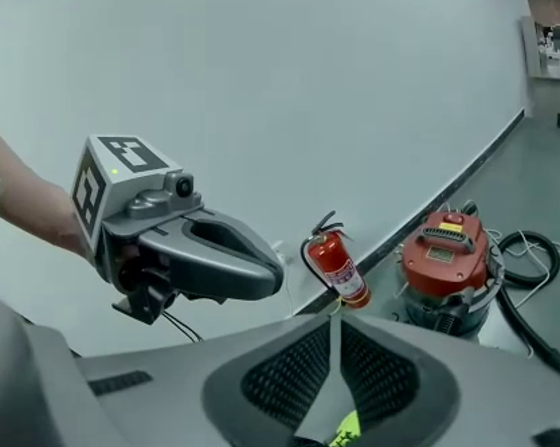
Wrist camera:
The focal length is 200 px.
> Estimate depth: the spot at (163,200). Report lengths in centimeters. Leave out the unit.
16.6
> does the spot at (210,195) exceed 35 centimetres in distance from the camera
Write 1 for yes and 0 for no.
1
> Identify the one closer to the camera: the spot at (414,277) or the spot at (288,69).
spot at (414,277)
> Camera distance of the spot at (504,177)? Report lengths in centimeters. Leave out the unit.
76.3
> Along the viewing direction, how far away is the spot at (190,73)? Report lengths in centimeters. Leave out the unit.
48.1
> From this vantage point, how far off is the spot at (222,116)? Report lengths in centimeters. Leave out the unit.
55.2
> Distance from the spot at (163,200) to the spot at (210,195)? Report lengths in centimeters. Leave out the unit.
48.8
